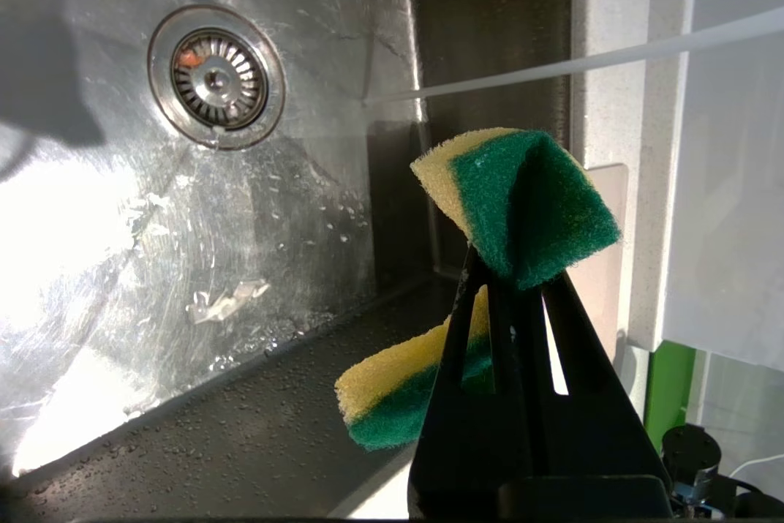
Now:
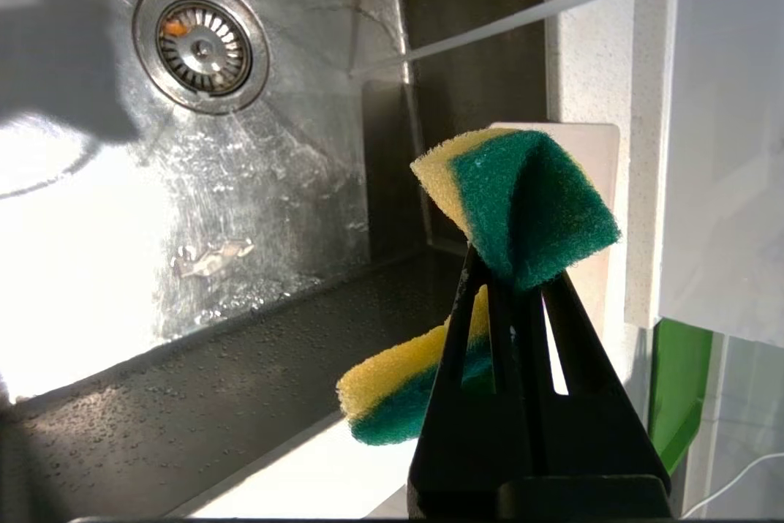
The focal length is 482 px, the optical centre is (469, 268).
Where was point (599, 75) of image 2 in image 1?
[617, 109]
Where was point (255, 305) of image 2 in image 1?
[269, 347]
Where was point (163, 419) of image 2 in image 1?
[192, 487]
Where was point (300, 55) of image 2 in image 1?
[314, 84]
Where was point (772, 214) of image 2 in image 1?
[778, 245]
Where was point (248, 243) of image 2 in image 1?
[262, 283]
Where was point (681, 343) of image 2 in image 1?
[672, 358]
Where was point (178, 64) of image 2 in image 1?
[191, 96]
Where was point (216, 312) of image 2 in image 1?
[229, 358]
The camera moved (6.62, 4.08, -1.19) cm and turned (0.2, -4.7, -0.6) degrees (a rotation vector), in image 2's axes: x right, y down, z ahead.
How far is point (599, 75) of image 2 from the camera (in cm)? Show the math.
Same point in image 1: (617, 109)
Lens distortion: small
Corrected for the turn = (617, 109) rotated by (-0.2, 4.7, 0.6) degrees = (663, 108)
Parallax in x = 663 - 599 = 64 px
Pixels from centre = 663 - 469 = 194 px
Depth = (focal length * move right - pixels from centre * move ahead) / parallax = (482 * 6.62 - 194 * (-1.19)) / 64 = (3190.84 - (-230.86)) / 64 = 3421.7 / 64 = 53.5 cm
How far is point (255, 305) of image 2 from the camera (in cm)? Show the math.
Same point in image 1: (269, 347)
Lens distortion: small
Corrected for the turn = (269, 347) rotated by (-0.2, 4.7, 0.6) degrees = (313, 345)
Parallax in x = 313 - 255 = 58 px
Pixels from centre = 313 - 469 = -156 px
Depth = (focal length * move right - pixels from centre * move ahead) / parallax = (482 * 6.62 - (-156) * (-1.19)) / 58 = (3190.84 - 185.64) / 58 = 3005.2 / 58 = 51.8 cm
